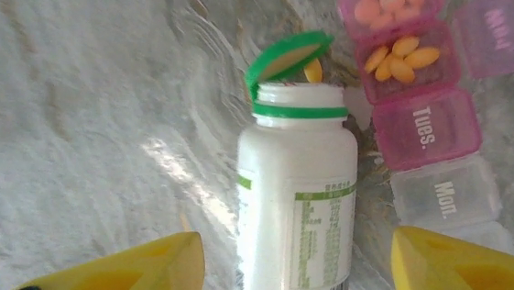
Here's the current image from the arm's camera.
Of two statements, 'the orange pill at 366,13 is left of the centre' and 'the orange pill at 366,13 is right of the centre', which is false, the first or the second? the first
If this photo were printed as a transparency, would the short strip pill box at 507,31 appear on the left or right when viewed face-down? left
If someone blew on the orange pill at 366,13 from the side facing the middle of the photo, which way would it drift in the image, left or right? right
